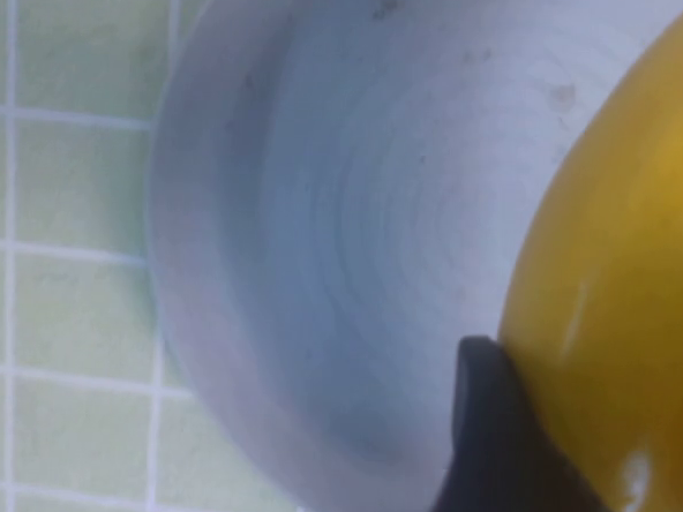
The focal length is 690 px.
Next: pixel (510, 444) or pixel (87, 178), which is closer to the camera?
pixel (510, 444)

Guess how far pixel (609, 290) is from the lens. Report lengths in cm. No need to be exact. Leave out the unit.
10

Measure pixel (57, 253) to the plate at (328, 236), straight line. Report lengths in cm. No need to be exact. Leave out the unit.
8

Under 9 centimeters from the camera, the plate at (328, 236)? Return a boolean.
False

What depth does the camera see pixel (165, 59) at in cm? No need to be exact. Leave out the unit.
19

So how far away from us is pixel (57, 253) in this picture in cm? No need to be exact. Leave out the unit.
21

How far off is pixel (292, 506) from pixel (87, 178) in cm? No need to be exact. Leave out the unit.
12

